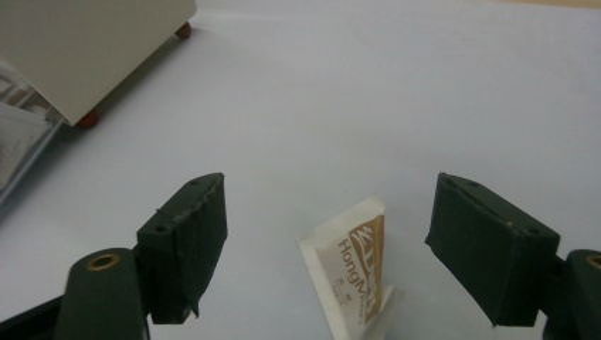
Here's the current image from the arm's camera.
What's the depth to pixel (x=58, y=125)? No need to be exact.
About 8 inches.
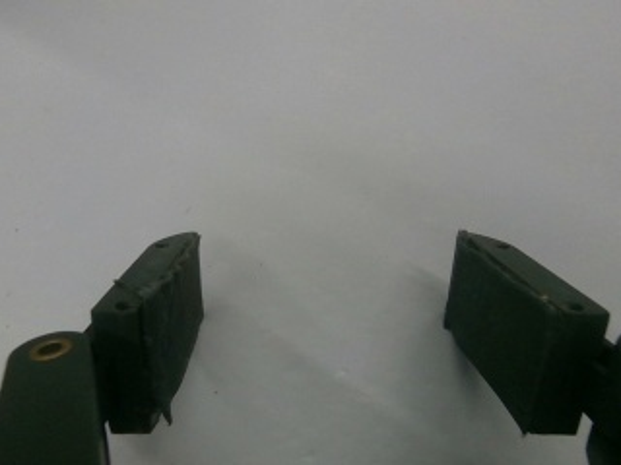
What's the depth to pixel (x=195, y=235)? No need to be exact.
About 4 inches.
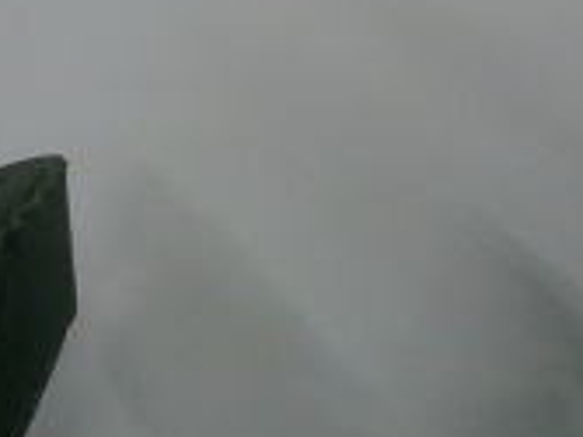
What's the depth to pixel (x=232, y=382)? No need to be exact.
About 4 inches.
